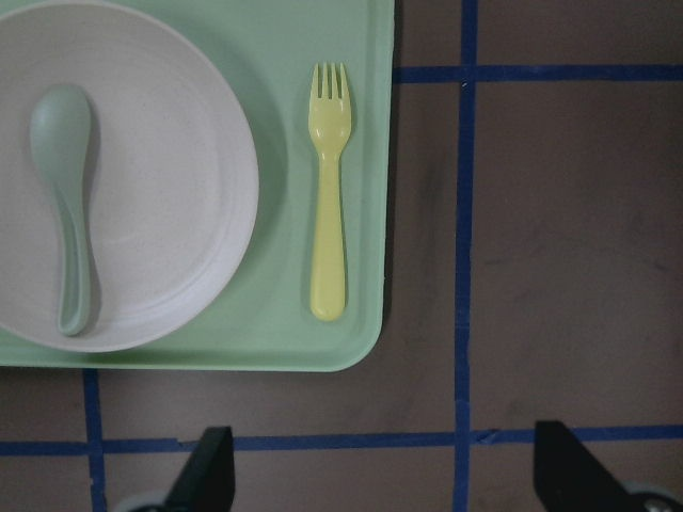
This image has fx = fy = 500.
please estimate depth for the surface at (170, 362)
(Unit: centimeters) Roughly 32cm
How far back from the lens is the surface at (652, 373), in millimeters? Roughly 332mm
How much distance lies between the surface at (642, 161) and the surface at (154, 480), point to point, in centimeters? Roughly 38cm
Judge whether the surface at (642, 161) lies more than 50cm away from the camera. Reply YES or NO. NO
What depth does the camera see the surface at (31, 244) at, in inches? Roughly 12in
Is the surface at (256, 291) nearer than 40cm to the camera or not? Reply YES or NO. YES
